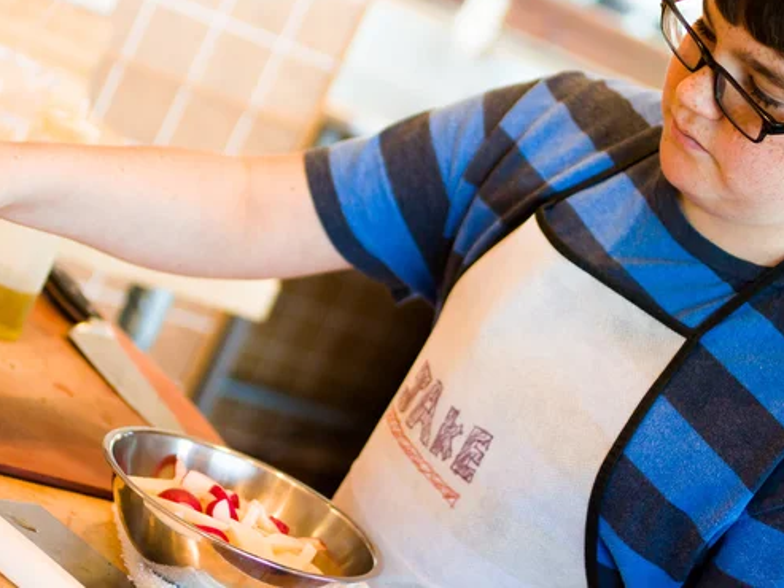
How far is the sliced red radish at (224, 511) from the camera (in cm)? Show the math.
Edge pixels: (206, 509), (238, 509)
Real size ≈ 2.6 cm
Size in pixels = 238 - 206 = 32 px
Focal length ≈ 1140 px
Depth = focal length × real size / size in pixels = 1140 × 2.6 / 32 = 92.6 cm
